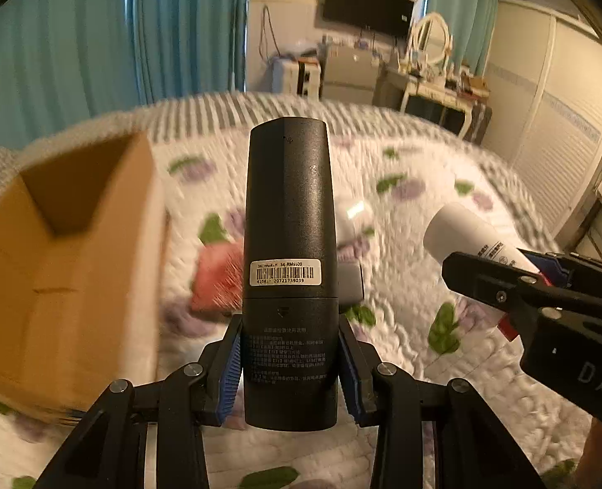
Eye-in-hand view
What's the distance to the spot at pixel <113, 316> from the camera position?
10.4 centimeters.
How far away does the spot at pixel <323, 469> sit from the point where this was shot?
12.6 centimeters.
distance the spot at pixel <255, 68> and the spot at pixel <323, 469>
222.8 centimeters.
